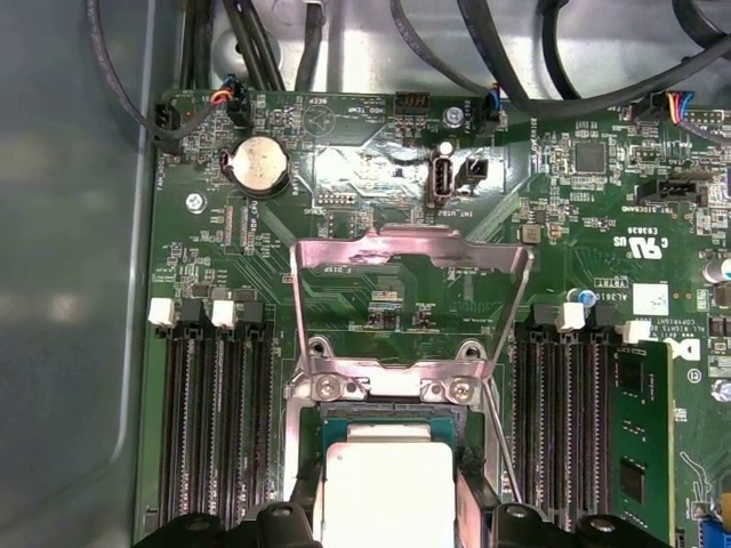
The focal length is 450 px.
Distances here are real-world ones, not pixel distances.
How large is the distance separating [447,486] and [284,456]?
58 mm

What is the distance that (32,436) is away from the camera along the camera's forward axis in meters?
0.113

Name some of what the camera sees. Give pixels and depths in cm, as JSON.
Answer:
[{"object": "metal load plate", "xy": [411, 285], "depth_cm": 16.7}, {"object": "module", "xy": [639, 440], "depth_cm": 14.4}, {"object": "cpu", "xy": [385, 493], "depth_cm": 14.5}]

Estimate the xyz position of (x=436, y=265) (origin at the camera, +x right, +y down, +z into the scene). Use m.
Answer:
(0.027, -0.005, 0.168)

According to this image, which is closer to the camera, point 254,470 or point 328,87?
point 254,470

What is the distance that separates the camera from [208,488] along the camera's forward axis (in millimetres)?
160

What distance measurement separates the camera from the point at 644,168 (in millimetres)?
171

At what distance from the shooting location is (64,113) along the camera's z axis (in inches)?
4.84

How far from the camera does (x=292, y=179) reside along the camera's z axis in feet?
0.557

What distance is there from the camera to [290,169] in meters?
0.169

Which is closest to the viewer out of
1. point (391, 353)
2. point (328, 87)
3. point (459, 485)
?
point (459, 485)

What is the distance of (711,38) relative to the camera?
0.163 meters

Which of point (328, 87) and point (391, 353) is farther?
point (328, 87)

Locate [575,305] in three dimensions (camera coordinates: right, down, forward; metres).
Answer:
(0.070, 0.008, 0.149)

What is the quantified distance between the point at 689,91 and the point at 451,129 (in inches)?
3.19

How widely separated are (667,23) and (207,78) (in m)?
0.196

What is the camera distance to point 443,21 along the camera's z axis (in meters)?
0.188

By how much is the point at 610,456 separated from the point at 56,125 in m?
0.202
